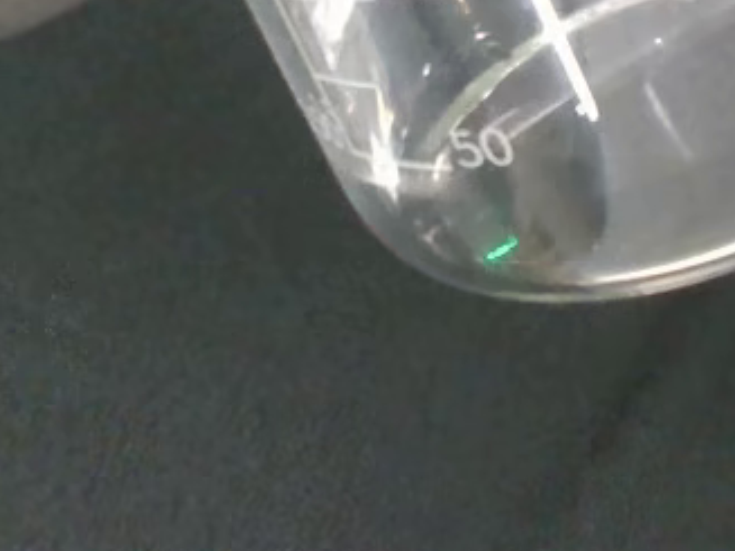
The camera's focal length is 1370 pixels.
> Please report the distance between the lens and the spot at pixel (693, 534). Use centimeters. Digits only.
32.5
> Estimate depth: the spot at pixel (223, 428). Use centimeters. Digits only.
28.4
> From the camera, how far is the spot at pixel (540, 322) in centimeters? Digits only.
29.9
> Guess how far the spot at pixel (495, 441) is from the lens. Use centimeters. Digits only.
30.3
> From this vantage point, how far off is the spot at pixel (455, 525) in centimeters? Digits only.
30.5
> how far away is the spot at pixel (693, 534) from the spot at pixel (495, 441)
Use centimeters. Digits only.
5.8
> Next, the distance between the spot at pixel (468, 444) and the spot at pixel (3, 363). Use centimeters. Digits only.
10.1
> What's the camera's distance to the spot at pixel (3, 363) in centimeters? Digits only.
26.7
